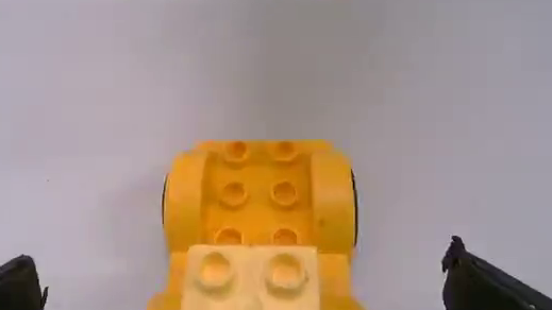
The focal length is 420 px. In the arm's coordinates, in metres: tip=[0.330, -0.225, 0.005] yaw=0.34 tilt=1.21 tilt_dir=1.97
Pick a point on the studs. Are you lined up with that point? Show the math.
Studs: at (233, 192)
Where the gripper would land if lowered vertically: (244, 280)
Error right in the image ≈ -0.006 m
Error up in the image ≈ 0.035 m
Image right, in the arm's axes = (cos(yaw), sin(yaw)) = (cos(0.34), sin(0.34)) = (0.943, 0.333)
Image up, in the arm's axes = (-sin(yaw), cos(yaw)) = (-0.333, 0.943)
Move = error right · image right + error up · image up = -0.006 · (0.943, 0.333) + 0.035 · (-0.333, 0.943) = (-0.017, 0.031) m
Goal = tip + move = (0.330, -0.225) + (-0.017, 0.031) = (0.313, -0.194) m
Distance to move = √((-0.017)² + 0.031²) = 0.035 m
Lined up (within 0.02 m)? 0.035 ≥ 0.02, so no
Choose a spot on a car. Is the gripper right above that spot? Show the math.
Car: at (330, 201)
Where the gripper would land if lowered vertically: (244, 280)
Error right in the image ≈ 0.023 m
Error up in the image ≈ 0.026 m
Image right, in the arm's axes = (cos(yaw), sin(yaw)) = (cos(0.34), sin(0.34)) = (0.943, 0.333)
Image up, in the arm's axes = (-sin(yaw), cos(yaw)) = (-0.333, 0.943)
Move = error right · image right + error up · image up = 0.023 · (0.943, 0.333) + 0.026 · (-0.333, 0.943) = (0.013, 0.032) m
Goal = tip + move = (0.330, -0.225) + (0.013, 0.032) = (0.343, -0.193) m
Distance to move = √(0.013² + 0.032²) = 0.035 m
Lined up (within 0.02 m)? 0.035 ≥ 0.02, so no
